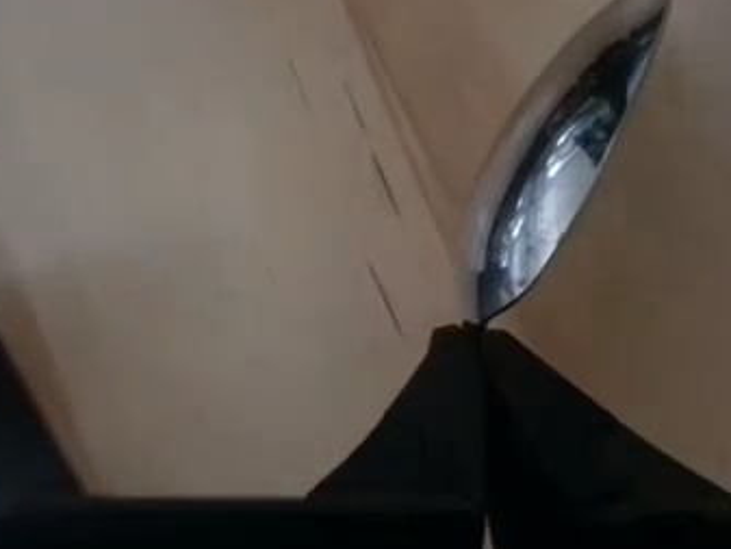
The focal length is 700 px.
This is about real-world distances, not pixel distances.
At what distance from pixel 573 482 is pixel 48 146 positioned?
154mm

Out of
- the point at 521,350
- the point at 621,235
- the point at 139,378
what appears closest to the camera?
the point at 521,350

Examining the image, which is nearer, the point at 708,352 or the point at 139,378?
the point at 708,352

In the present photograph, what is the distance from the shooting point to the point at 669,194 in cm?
11.2

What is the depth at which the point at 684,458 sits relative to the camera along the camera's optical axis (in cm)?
11.6

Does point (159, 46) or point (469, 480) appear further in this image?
point (159, 46)

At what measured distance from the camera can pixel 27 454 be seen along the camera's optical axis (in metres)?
0.178

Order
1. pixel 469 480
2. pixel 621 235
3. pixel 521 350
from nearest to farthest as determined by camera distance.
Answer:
pixel 469 480 → pixel 521 350 → pixel 621 235

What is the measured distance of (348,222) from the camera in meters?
0.139

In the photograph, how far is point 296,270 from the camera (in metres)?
0.146

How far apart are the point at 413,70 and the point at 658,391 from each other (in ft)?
0.236

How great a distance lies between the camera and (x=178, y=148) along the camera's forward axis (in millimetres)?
156

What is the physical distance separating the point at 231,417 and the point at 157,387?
0.021 metres

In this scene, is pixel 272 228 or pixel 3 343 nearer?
pixel 272 228

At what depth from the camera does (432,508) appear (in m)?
0.036

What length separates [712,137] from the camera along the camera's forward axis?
0.354 ft

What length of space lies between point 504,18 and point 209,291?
8.4 cm

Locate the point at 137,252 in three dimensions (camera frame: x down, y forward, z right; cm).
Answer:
(-0.5, 16.4, -5.1)

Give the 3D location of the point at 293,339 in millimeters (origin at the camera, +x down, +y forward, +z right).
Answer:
(13, 148, -15)

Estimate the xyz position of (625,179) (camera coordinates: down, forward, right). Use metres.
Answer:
(-0.016, 0.115, 0.044)

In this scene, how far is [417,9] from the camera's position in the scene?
12.7 cm

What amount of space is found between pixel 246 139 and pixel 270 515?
0.395ft

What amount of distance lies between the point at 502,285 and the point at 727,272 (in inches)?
1.66
